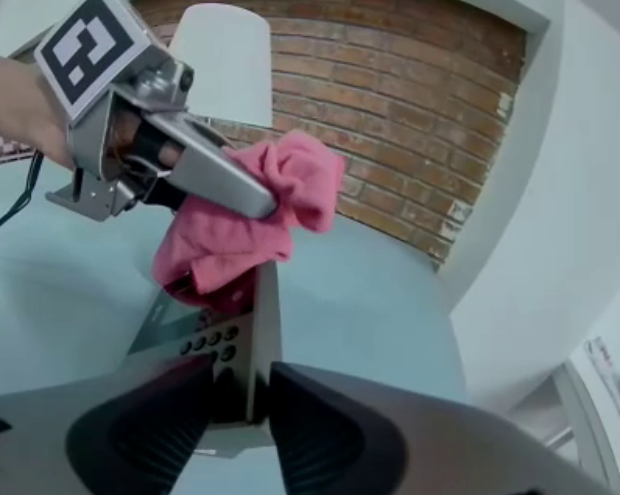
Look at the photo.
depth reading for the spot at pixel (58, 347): 5.2 in.
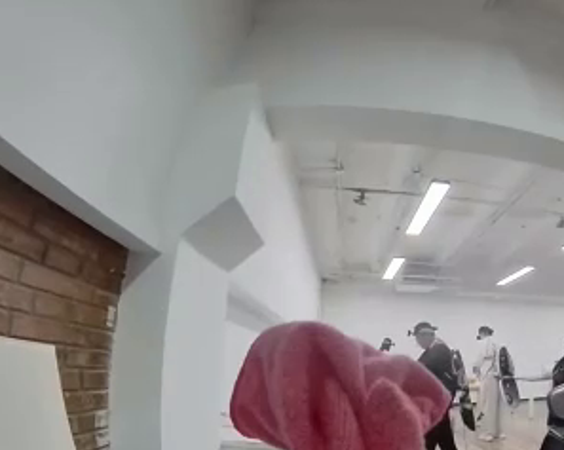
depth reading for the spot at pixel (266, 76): 52.1 in.
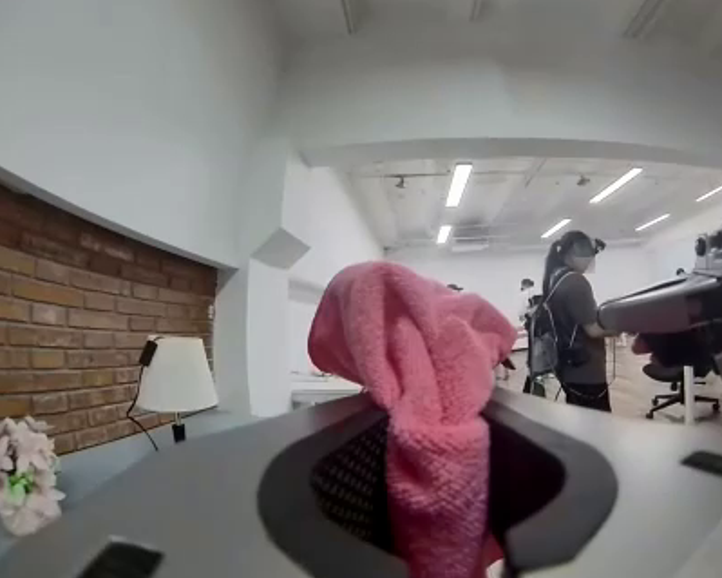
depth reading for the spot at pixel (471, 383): 3.1 in.
